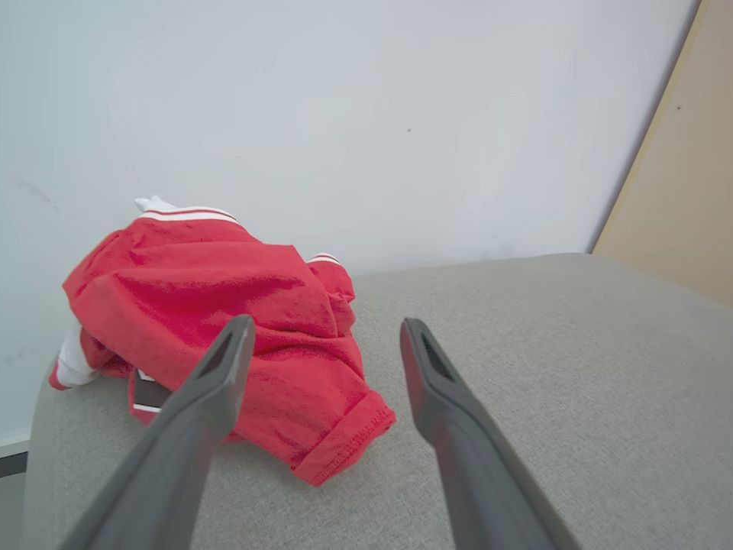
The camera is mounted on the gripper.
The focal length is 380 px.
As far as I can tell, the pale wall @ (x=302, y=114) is 531 millimetres from the camera.
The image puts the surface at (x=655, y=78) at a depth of 910 millimetres.
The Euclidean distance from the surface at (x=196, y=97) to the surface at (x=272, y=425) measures 426 millimetres.
